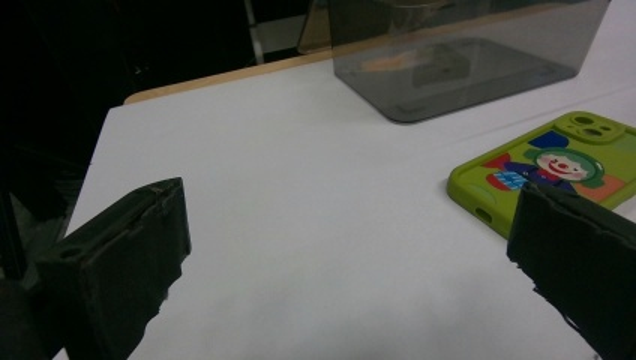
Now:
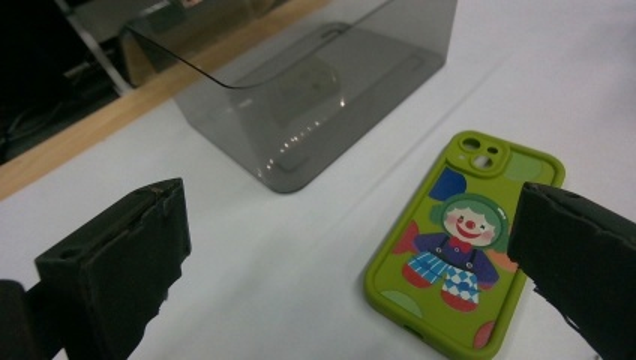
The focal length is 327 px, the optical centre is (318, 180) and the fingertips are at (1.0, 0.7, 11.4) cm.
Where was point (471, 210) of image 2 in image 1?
[567, 158]
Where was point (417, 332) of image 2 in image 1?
[487, 214]
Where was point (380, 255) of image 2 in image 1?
[469, 164]
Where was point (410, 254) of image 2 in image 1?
[497, 170]
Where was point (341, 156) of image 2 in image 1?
[453, 115]
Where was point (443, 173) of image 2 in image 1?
[547, 133]
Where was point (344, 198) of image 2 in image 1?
[447, 136]
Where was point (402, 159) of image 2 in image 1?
[510, 125]
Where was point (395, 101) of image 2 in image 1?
[516, 88]
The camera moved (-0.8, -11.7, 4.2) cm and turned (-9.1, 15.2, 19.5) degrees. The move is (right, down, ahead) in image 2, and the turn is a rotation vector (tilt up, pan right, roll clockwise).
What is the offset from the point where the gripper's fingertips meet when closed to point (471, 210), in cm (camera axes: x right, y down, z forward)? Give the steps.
Match in image 1: (567, 158)
Lens distortion: small
With the camera's turn undone = (567, 158) rotated by (9.1, -15.2, -19.5) degrees = (432, 52)
Disparity in y = 52 - 210 = -158 px
Pixels from centre = 52 - 180 = -128 px
Depth = (focal length · move down - pixels from centre · move ahead) / disparity = (327 · (-11.7) - (-128) · 4.2) / (-158) = (-3825.9 - (-537.6)) / (-158) = -3288.3 / (-158) = 20.8 cm
Right of the camera = (x - centre x) · depth / focal length = (471 - 318) · 20.8 / 327 = 9.7 cm
Down from the camera = (y - centre y) · depth / focal length = (210 - 180) · 20.8 / 327 = 1.9 cm
Offset = (right, down, depth) - fingertips = (9.7, 1.9, 20.8) - (1.0, 0.7, 11.4) = (8.7, 1.2, 9.4) cm
Between the fingers? no
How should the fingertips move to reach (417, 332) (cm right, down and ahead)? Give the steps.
Match in image 1: (487, 214)
Lens distortion: small
With the camera's turn undone = (487, 214) rotated by (9.1, -15.2, -19.5) degrees = (384, 122)
Disparity in y = 122 - 332 = -210 px
Pixels from centre = 122 - 180 = -58 px
Depth = (focal length · move down - pixels from centre · move ahead) / disparity = (327 · (-11.7) - (-58) · 4.2) / (-210) = (-3825.9 - (-243.6)) / (-210) = -3582.3 / (-210) = 17.1 cm
Right of the camera = (x - centre x) · depth / focal length = (417 - 318) · 17.1 / 327 = 5.2 cm
Down from the camera = (y - centre y) · depth / focal length = (332 - 180) · 17.1 / 327 = 7.9 cm
Offset = (right, down, depth) - fingertips = (5.2, 7.9, 17.1) - (1.0, 0.7, 11.4) = (4.2, 7.2, 5.7) cm
Between the fingers? no
